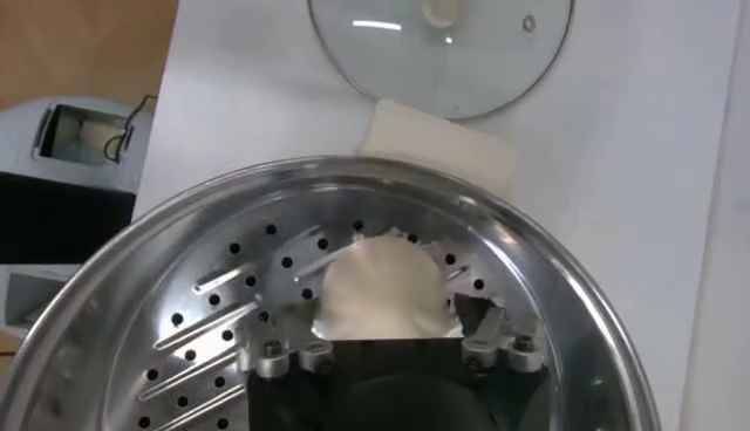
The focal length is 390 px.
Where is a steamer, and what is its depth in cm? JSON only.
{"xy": [176, 247], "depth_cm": 21.9}
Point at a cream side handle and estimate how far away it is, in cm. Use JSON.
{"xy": [435, 143], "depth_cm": 19.2}
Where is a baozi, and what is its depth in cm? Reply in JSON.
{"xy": [383, 293], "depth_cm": 22.7}
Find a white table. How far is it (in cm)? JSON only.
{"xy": [633, 199], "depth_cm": 41.7}
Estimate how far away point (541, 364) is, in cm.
15.2
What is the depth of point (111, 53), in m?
1.108
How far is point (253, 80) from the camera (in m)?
0.395
